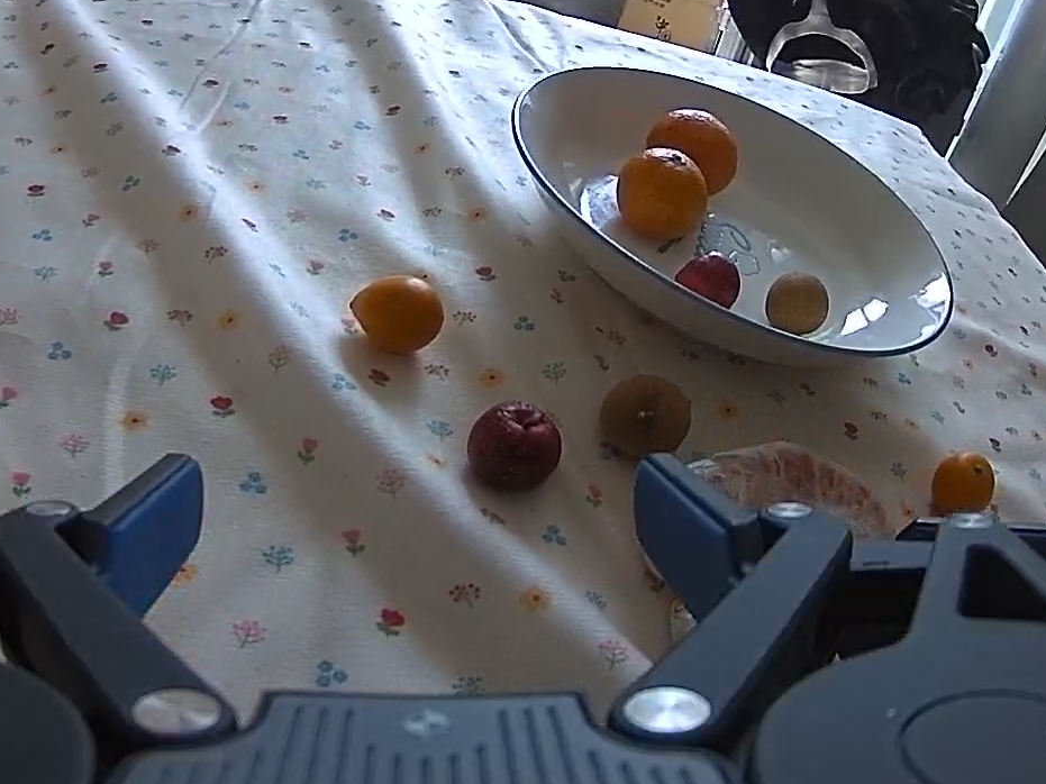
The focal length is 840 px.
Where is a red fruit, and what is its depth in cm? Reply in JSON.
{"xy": [516, 444], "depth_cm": 22.4}
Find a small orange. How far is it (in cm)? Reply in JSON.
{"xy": [658, 185], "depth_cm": 33.1}
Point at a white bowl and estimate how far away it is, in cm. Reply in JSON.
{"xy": [802, 206], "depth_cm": 38.7}
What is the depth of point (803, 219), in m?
0.382
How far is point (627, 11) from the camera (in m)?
2.468
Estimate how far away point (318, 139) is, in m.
0.365
